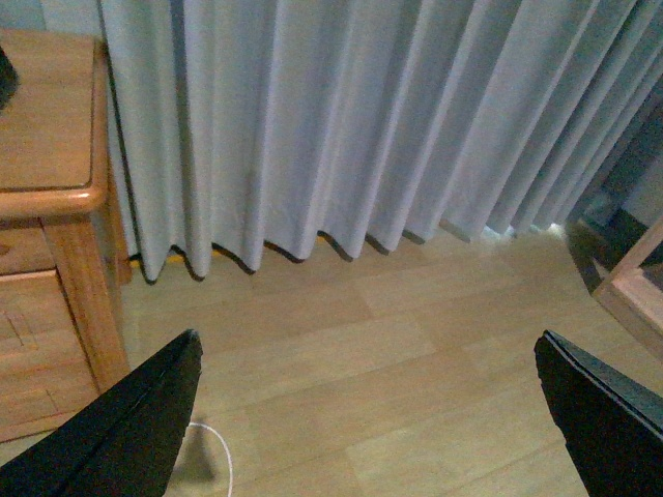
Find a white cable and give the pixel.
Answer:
(226, 449)

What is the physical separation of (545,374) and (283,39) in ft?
2.395

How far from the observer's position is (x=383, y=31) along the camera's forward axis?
31.10 inches

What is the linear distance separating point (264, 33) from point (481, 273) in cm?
85.0

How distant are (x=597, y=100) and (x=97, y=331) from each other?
1.163 meters

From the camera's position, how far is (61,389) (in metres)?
0.523

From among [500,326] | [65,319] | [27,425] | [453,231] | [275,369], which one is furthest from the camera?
[453,231]

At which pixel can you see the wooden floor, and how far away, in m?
(394, 384), 0.857 m

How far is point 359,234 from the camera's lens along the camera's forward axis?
1.108m

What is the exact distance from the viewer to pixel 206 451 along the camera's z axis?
694 mm

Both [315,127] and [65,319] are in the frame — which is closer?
[65,319]

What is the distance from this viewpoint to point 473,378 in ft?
2.950

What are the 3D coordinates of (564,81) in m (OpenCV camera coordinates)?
(0.555, -0.411, 0.975)

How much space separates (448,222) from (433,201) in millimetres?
209

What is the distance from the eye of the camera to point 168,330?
878mm

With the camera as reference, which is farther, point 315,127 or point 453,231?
point 453,231

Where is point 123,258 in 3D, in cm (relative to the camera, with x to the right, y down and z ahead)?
(-44.0, 1.1, 86.9)

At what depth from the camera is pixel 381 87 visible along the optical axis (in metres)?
0.868

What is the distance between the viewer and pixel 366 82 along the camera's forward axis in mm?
858
